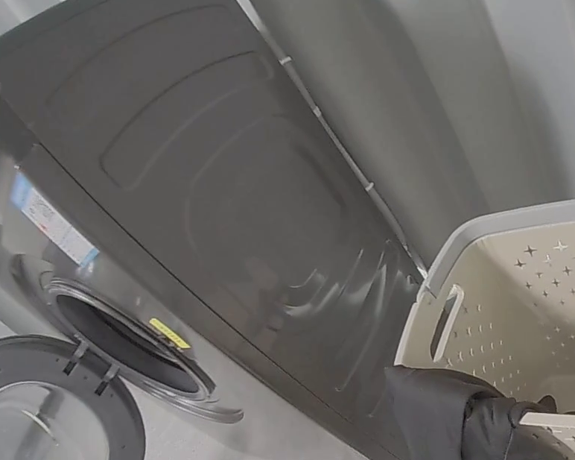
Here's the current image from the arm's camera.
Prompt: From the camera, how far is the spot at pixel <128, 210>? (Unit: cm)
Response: 42.6 cm

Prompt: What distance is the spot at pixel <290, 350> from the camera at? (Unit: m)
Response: 0.503 m

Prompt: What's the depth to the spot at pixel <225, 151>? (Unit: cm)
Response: 52.3 cm

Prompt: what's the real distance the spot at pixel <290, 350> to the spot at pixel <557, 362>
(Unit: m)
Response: 0.449 m

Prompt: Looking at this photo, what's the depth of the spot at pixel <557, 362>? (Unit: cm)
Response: 51.3 cm

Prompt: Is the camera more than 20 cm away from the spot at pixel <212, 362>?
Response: Yes

